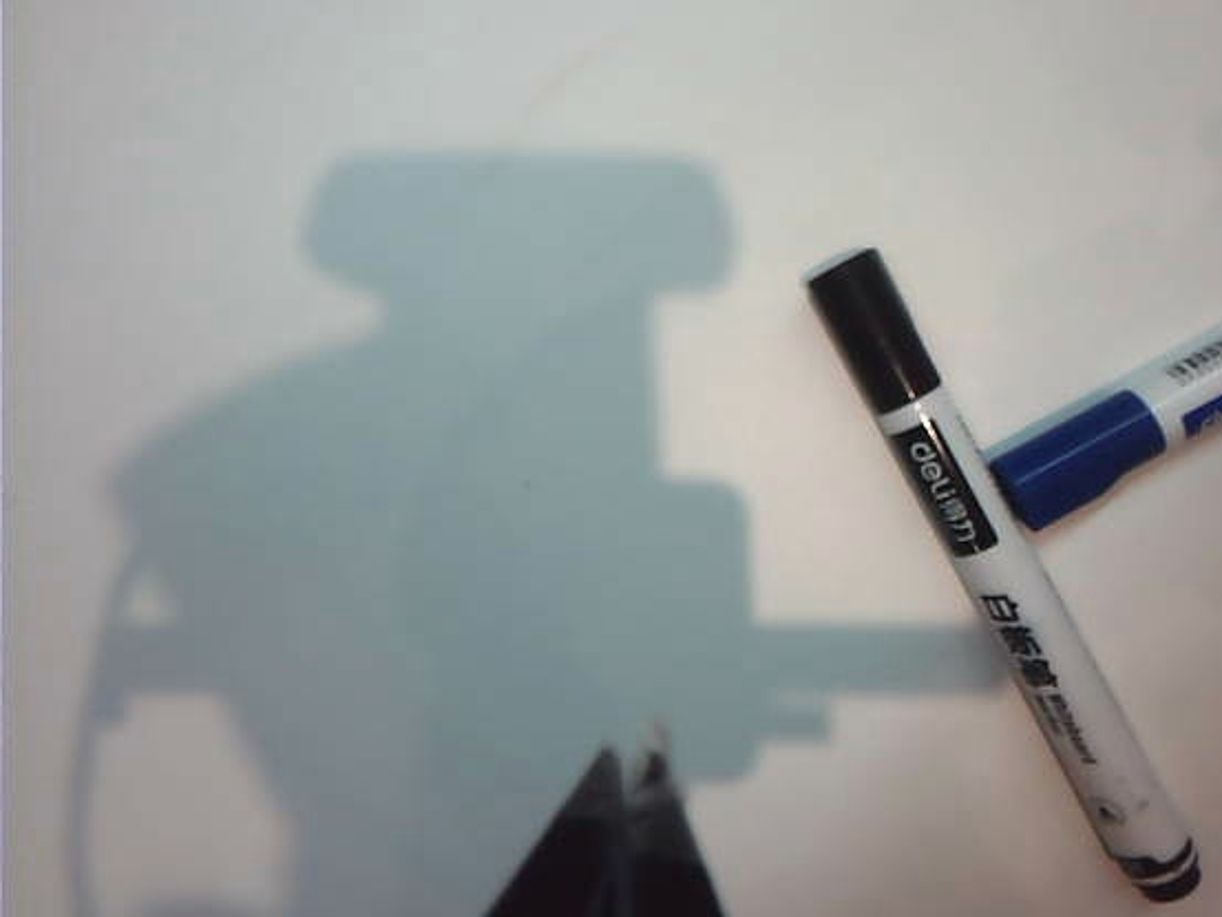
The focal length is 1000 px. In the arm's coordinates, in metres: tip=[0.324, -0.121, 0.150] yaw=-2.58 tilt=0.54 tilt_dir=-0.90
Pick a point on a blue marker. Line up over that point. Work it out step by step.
Blue marker: pixel (1068, 458)
Where the gripper would land: (717, 583)
Error right in the picture ≈ 0.069 m
Error up in the picture ≈ 0.029 m
Picture right, in the arm's axes = (cos(yaw), sin(yaw)) = (cos(-2.58), sin(-2.58)) = (-0.846, -0.533)
Picture up, in the arm's axes = (-sin(yaw), cos(yaw)) = (0.533, -0.846)
Move = error right · picture right + error up · picture up = 0.069 · (-0.846, -0.533) + 0.029 · (0.533, -0.846) = (-0.043, -0.061) m
Goal = tip + move = (0.324, -0.121) + (-0.043, -0.061) = (0.281, -0.182) m
Distance to move = √((-0.043)² + (-0.061)²) = 0.075 m
Lined up to begin with (within 0.02 m)? 0.075 ≥ 0.02, so no
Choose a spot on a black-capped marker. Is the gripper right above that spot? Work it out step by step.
Black-capped marker: pixel (1141, 829)
Where the gripper would land: (717, 583)
Error right in the picture ≈ 0.086 m
Error up in the picture ≈ -0.044 m
Picture right, in the arm's axes = (cos(yaw), sin(yaw)) = (cos(-2.58), sin(-2.58)) = (-0.846, -0.533)
Picture up, in the arm's axes = (-sin(yaw), cos(yaw)) = (0.533, -0.846)
Move = error right · picture right + error up · picture up = 0.086 · (-0.846, -0.533) + (-0.044) · (0.533, -0.846) = (-0.096, -0.009) m
Goal = tip + move = (0.324, -0.121) + (-0.096, -0.009) = (0.228, -0.130) m
Distance to move = √((-0.096)² + (-0.009)²) = 0.096 m
Lined up (within 0.02 m)? 0.096 ≥ 0.02, so no
